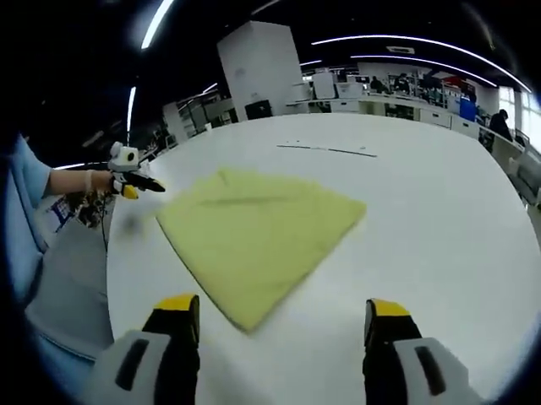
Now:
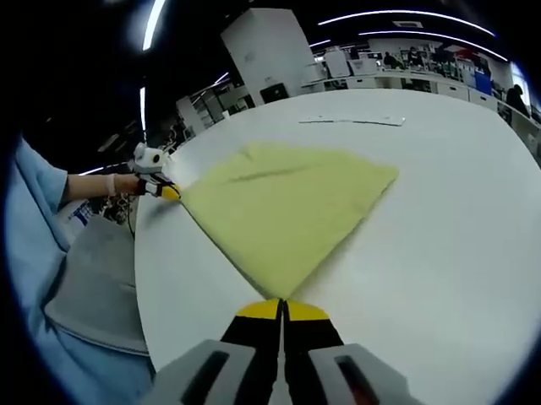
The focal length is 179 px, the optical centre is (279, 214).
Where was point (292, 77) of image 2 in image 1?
[278, 95]
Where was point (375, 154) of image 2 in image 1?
[346, 188]
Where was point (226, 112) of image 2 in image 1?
[208, 125]
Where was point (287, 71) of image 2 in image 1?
[274, 88]
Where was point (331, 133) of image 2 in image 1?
[306, 162]
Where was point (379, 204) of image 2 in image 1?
[343, 241]
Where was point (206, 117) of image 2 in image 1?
[190, 126]
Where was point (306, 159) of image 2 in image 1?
[277, 188]
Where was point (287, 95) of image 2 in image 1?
[271, 113]
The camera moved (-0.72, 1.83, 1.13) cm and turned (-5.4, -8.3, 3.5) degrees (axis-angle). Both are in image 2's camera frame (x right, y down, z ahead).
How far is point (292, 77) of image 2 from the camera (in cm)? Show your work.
Match in image 1: (278, 95)
Lens distortion: too large to triangulate
Estimated depth ~ 210.1 cm
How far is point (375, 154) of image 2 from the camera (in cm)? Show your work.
Match in image 1: (346, 188)
Lens distortion: too large to triangulate
Estimated depth ~ 23.2 cm
